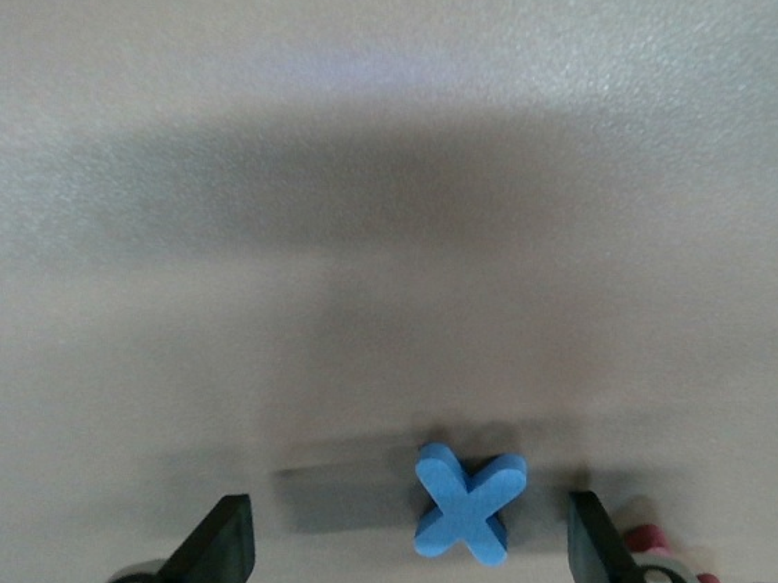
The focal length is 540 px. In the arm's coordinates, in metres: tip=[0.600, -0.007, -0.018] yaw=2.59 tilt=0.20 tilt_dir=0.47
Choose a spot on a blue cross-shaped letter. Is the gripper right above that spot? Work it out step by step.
Blue cross-shaped letter: at (468, 500)
Where the gripper would land: (410, 500)
Offset right in the image ~ 0.018 m
Offset up in the image ~ 0.016 m
Image right, in the arm's axes = (cos(yaw), sin(yaw)) = (cos(2.59), sin(2.59)) = (-0.852, 0.524)
Image up, in the arm's axes = (-sin(yaw), cos(yaw)) = (-0.524, -0.852)
Move = offset right * image right + offset up * image up = 0.018 * (-0.852, 0.524) + 0.016 * (-0.524, -0.852) = (-0.024, -0.004) m
Target = tip + move = (0.600, -0.007) + (-0.024, -0.004) = (0.576, -0.011) m
Distance to move = sqrt((-0.024)**2 + (-0.004)**2) = 0.024 m
Lined up (within 0.02 m)? 0.024 >= 0.02, so no
